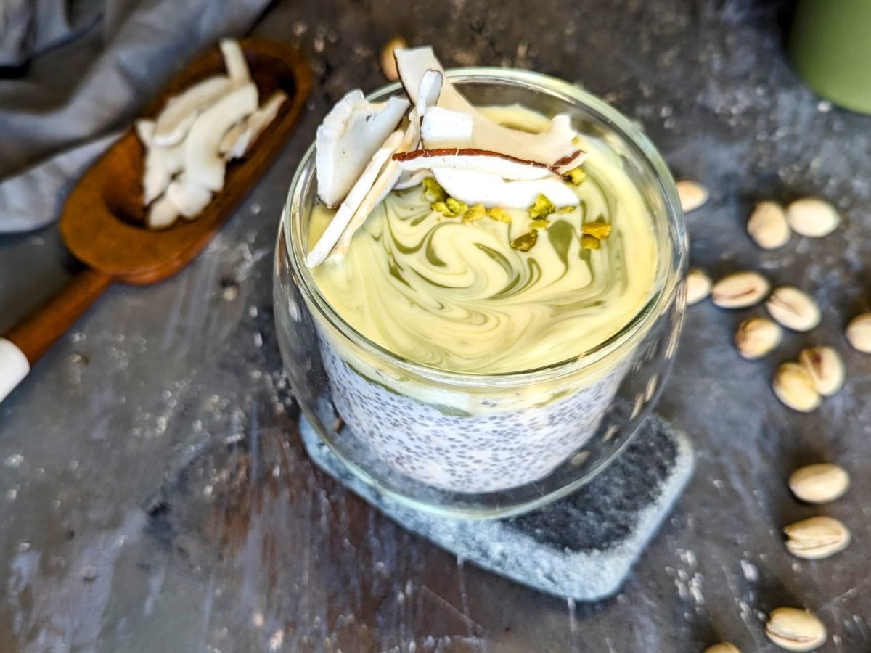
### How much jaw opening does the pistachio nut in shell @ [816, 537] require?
1.2 centimetres.

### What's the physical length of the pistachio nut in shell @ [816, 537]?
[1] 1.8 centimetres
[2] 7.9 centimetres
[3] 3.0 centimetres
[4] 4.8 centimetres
1

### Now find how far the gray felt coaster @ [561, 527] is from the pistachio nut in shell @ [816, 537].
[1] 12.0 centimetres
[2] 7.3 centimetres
2

